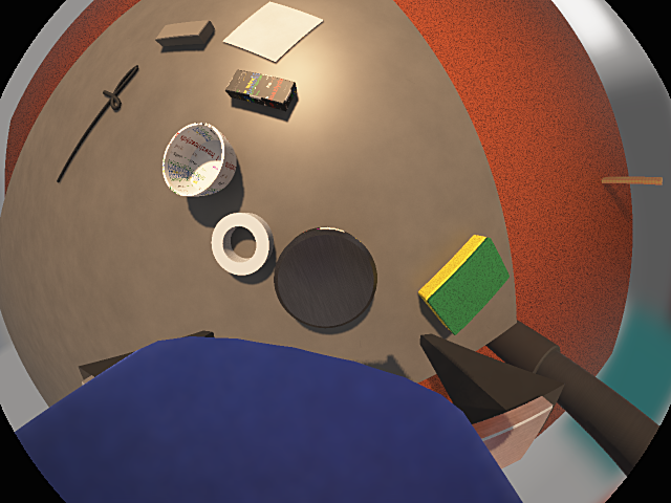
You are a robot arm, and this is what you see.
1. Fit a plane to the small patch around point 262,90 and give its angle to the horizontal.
Around 0 deg
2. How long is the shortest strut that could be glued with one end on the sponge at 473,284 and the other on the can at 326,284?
Around 5 cm
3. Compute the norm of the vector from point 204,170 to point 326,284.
Around 16 cm
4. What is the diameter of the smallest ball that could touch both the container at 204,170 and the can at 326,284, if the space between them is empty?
Around 8 cm
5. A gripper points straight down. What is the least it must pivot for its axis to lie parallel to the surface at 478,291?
Around 90 deg
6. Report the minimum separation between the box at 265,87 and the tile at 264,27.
Around 3 cm
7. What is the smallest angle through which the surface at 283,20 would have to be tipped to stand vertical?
Around 90 deg
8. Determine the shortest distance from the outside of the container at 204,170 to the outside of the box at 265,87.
Around 4 cm
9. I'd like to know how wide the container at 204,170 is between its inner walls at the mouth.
Around 6 cm
